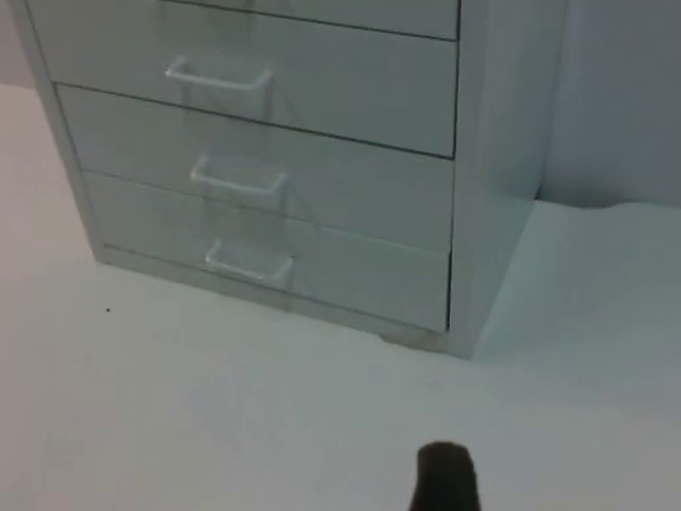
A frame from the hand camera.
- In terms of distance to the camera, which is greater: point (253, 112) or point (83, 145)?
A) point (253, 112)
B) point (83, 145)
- B)
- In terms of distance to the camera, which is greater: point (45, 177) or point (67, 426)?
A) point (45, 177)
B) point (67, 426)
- A)
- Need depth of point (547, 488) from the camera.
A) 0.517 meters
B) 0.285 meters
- A)
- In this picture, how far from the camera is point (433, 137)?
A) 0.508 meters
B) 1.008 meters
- A)
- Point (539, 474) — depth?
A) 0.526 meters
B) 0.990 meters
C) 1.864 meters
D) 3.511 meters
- A)
